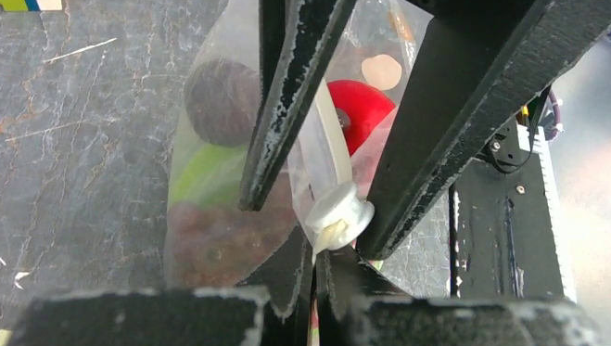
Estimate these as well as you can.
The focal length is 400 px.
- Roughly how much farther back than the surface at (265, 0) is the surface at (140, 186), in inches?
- 9.1 inches
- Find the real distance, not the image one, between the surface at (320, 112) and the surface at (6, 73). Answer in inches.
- 14.3 inches
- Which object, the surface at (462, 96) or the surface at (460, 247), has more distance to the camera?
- the surface at (460, 247)
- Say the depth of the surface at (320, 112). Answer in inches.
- 5.0 inches
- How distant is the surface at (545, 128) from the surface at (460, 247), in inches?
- 9.0 inches
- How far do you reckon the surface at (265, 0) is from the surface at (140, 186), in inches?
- 10.6 inches
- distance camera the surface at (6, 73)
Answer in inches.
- 14.2 inches
